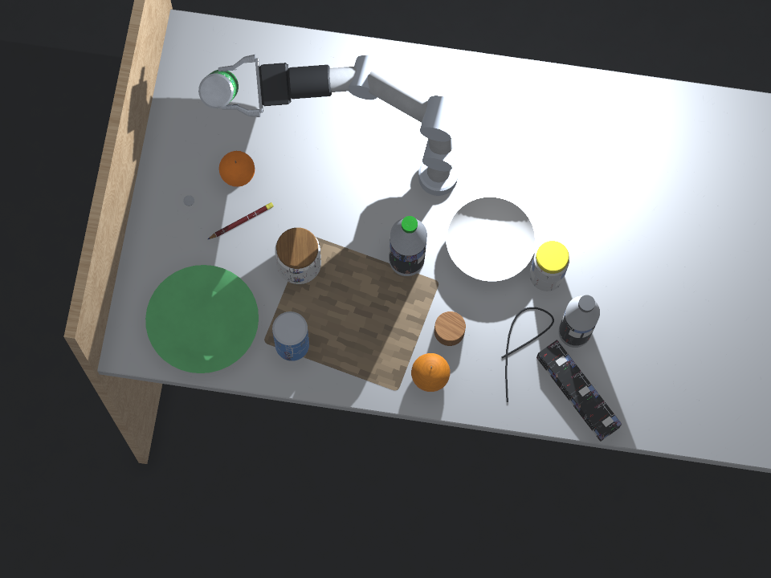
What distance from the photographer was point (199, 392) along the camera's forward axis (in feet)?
14.009

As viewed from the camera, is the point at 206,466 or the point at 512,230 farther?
the point at 206,466

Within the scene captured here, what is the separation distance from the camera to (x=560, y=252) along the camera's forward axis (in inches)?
132.41

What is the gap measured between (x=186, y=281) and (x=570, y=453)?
1214 millimetres

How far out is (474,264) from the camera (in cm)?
347.6

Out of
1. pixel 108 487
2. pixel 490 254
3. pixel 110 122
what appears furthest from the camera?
pixel 108 487

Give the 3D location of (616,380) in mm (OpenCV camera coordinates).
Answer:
(446, 178, 3417)

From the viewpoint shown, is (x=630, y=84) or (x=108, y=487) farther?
(x=108, y=487)

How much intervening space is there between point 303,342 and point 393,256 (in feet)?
0.808

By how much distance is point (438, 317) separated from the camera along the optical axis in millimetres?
3412

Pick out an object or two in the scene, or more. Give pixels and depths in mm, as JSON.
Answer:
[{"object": "plate", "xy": [201, 319], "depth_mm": 3439}, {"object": "box", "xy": [578, 390], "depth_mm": 3372}]

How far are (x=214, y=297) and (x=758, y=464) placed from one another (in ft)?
3.589

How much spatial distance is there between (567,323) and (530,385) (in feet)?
0.526

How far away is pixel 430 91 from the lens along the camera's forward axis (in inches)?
141.40

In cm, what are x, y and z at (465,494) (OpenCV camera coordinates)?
(19.0, 48.8, 420.6)

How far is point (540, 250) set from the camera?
336.4 cm

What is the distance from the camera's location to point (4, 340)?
4.302 metres

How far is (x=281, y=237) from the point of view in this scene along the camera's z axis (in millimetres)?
3383
